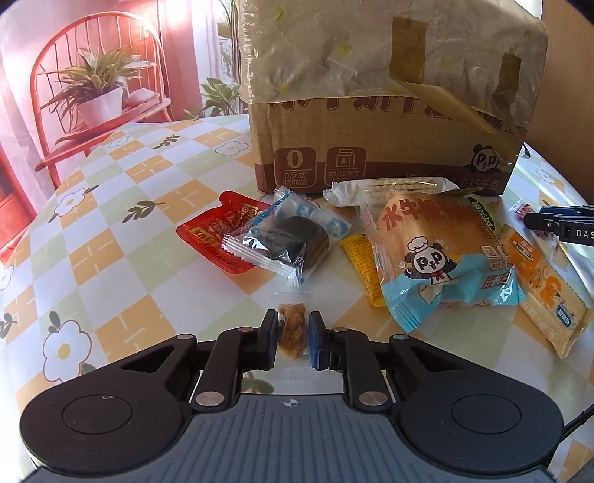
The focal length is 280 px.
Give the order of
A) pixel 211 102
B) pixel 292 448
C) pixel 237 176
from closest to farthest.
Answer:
pixel 292 448 → pixel 237 176 → pixel 211 102

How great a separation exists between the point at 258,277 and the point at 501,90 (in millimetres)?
275

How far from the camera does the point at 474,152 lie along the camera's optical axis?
0.220 m

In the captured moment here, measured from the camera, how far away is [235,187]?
27.7 cm

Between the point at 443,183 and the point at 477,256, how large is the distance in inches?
3.41

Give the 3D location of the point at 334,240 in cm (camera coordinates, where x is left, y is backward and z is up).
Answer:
(-3.4, -21.6, 0.8)

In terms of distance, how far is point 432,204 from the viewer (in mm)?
168

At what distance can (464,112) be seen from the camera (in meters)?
0.149

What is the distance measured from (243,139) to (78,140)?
0.590 meters

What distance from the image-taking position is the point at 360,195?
7.92 inches

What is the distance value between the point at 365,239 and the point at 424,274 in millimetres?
76

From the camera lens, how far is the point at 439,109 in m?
0.167

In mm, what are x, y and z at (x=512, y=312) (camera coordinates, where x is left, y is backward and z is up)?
(-174, -163, -49)

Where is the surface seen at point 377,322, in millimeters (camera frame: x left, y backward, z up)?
(-56, -171, -47)

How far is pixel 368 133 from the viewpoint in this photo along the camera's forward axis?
0.211 m

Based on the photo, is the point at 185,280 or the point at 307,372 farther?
the point at 185,280

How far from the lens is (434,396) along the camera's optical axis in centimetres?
5.6

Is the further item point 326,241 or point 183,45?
point 183,45

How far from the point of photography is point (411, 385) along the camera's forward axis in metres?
0.067

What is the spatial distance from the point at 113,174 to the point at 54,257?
0.150 meters

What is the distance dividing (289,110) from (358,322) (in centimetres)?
16.2

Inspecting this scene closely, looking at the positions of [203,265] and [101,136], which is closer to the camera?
[203,265]

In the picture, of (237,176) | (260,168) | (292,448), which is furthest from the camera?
(237,176)
